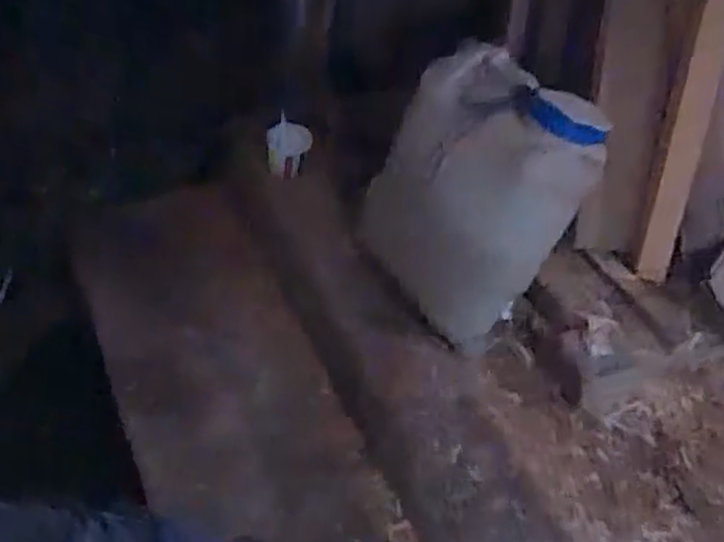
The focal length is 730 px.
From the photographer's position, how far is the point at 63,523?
545 millimetres

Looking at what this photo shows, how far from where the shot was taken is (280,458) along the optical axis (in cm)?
113.7

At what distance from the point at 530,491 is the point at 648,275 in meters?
0.453

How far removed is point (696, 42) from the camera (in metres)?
1.155

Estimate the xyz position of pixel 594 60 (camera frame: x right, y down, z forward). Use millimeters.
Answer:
(369, -339, 1203)

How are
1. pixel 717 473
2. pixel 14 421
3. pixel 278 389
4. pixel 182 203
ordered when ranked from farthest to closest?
pixel 182 203 > pixel 278 389 > pixel 717 473 > pixel 14 421

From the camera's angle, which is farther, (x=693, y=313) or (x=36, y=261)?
(x=36, y=261)

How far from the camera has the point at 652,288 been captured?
1299 mm

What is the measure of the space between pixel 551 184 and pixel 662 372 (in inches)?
14.45

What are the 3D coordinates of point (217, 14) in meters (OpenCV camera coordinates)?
(-0.238, -0.421, 1.170)

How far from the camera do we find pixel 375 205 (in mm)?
1388

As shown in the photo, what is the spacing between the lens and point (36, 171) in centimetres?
175.5

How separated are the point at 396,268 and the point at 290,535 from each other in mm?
507

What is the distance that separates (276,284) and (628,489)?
30.31 inches

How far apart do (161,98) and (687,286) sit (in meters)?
1.077

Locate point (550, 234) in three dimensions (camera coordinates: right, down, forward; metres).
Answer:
(0.290, -0.059, 1.169)

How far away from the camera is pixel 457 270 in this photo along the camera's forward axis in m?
1.299

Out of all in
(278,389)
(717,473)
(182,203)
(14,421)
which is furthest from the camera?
(182,203)

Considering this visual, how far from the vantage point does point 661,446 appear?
46.42 inches

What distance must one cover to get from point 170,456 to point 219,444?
77 millimetres

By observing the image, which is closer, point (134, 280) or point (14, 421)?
point (14, 421)

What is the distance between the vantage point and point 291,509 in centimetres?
112.8

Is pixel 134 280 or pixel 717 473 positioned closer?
pixel 717 473
